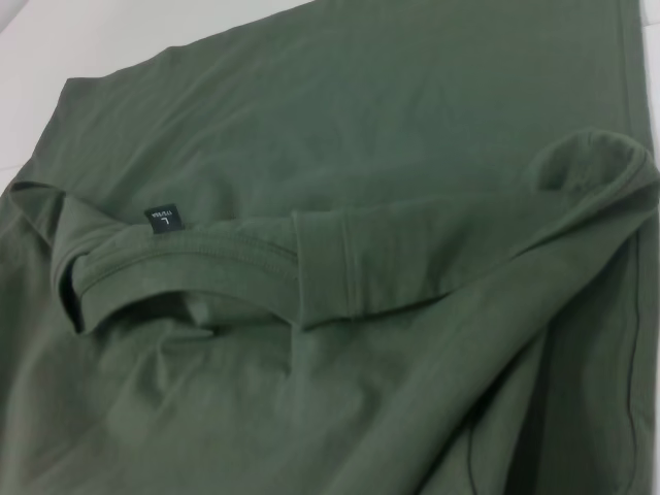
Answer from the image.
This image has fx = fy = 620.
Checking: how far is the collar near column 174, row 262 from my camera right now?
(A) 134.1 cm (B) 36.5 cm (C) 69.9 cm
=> B
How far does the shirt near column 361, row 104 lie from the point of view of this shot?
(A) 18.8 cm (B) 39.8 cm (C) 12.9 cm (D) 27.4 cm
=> B
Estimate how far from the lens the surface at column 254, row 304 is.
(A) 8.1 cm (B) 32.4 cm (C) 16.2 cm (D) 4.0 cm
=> B
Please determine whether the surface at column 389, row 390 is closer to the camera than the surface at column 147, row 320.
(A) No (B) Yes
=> B
